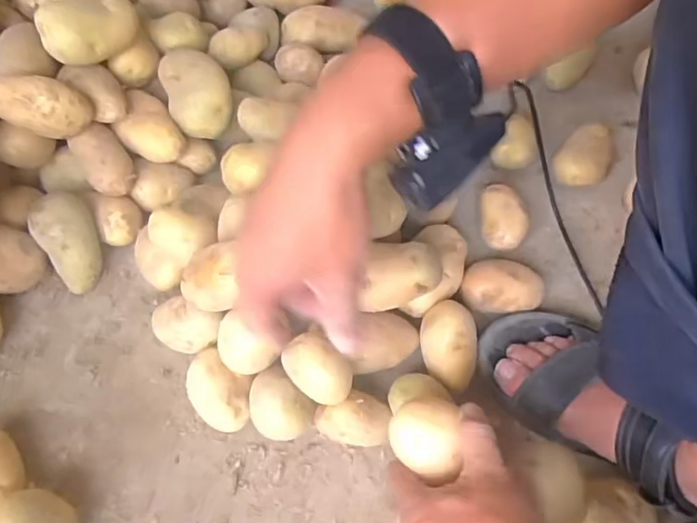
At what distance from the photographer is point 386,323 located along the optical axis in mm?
480

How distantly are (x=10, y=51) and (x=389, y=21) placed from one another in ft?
1.351

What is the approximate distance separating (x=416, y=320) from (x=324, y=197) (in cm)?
26.0

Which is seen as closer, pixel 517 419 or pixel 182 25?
pixel 517 419

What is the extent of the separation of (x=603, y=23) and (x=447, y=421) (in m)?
0.254

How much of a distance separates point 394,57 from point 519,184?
380 millimetres

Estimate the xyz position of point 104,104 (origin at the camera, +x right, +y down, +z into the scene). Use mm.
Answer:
(-229, -148, 523)

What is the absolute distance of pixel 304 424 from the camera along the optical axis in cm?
43.7

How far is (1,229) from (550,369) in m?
0.496

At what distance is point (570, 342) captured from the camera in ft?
1.603

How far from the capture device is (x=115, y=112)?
52.8cm

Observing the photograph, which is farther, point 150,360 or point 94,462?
point 150,360

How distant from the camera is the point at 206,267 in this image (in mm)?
438

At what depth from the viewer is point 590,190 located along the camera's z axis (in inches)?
24.55

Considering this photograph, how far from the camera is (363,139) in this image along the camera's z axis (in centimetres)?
26.9

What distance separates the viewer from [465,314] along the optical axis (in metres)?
0.483

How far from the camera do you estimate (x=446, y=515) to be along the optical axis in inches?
12.61

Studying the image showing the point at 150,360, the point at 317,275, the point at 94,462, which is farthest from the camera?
the point at 150,360

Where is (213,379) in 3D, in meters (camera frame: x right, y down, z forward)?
(-0.112, 0.098, 0.464)

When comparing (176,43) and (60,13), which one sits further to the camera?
(176,43)

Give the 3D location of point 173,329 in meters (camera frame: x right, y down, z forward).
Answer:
(-0.151, 0.059, 0.478)

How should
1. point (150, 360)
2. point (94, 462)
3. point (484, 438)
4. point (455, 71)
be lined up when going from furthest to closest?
point (150, 360)
point (94, 462)
point (484, 438)
point (455, 71)

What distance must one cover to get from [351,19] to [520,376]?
478 millimetres
